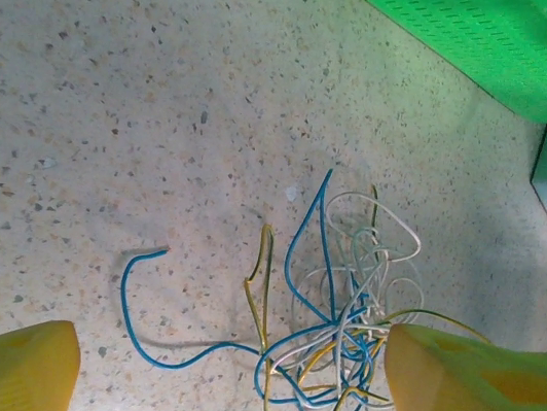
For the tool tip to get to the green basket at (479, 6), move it 119 millimetres to the right, 68 millimetres up and 148 millimetres forward.
